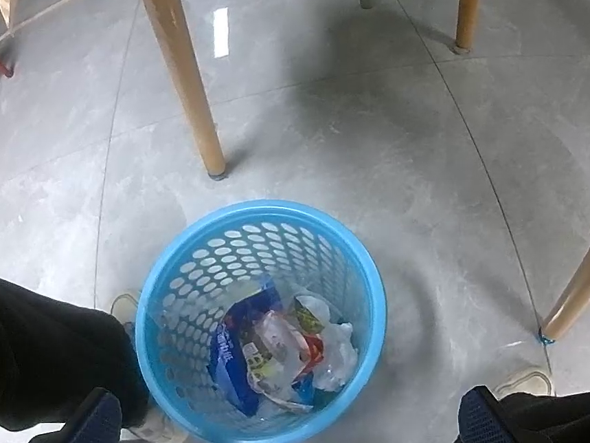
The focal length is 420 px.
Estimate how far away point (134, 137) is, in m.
0.900
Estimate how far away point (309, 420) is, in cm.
38.4
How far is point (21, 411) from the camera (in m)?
0.356
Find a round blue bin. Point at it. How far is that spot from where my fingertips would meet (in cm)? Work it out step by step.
Where the fingertips would meet: at (293, 392), depth ~ 12.9 cm
Round blue bin: at (255, 239), depth ~ 52.0 cm
Forward = object depth - fingertip depth = 52.0 - 12.9 = 39.1 cm
Right of the fingertips ~ -4.4 cm
Down from the fingertips ~ -8.2 cm
Distance = sqrt(forward**2 + right**2 + down**2) = sqrt(39.1**2 + (-4.4)**2 + (-8.2)**2) = 40.2 cm
